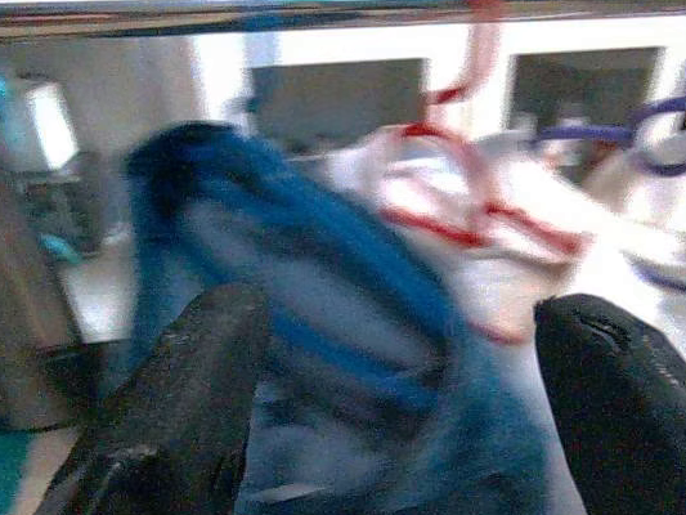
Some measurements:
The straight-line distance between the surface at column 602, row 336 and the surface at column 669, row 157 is 0.360 metres.
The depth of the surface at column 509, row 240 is 0.268 metres.
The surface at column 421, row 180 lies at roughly 0.285 metres from the camera.
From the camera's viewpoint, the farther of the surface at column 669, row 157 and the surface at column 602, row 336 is the surface at column 669, row 157.
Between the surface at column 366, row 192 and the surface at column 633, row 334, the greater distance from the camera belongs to the surface at column 366, row 192.
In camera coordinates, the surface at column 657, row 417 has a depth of 0.063 metres.
